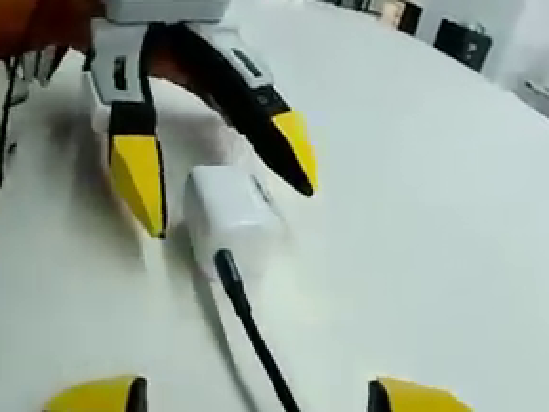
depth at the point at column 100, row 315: 0.154 m.
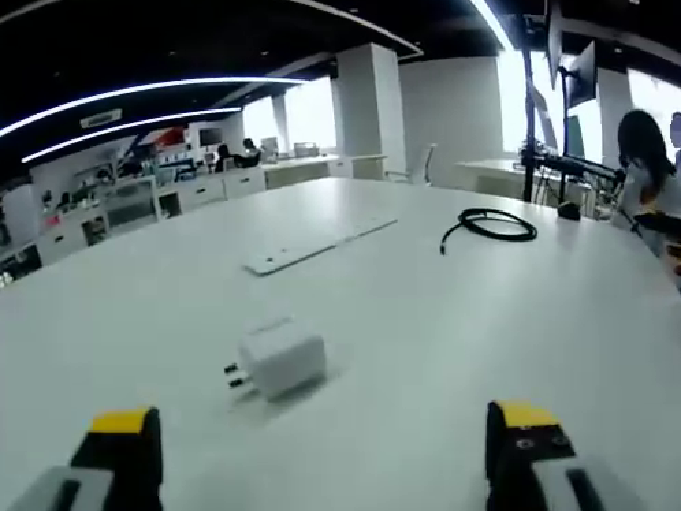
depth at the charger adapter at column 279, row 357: 0.156 m.
